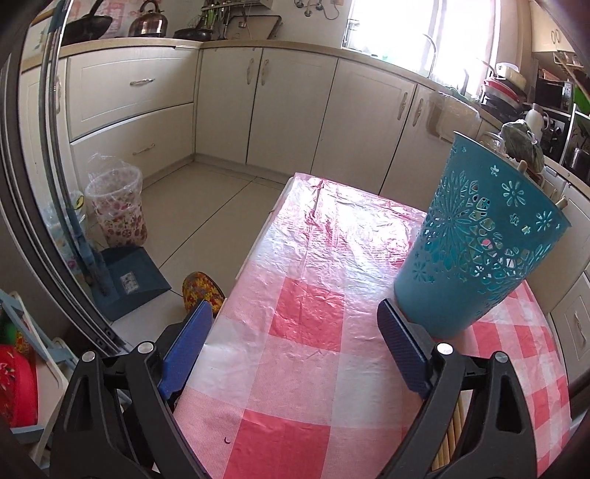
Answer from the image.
the spot at <243, 269> depth beyond the spot at <475, 240> - 7 centimeters.
direct distance the spot at <475, 240>–the spot at <479, 199> - 3 centimeters.
viewer distance to the spot at <408, 126> - 87 centimeters.
camera-nearest of the spot at <479, 199> and the spot at <261, 96> - The spot at <479, 199>.
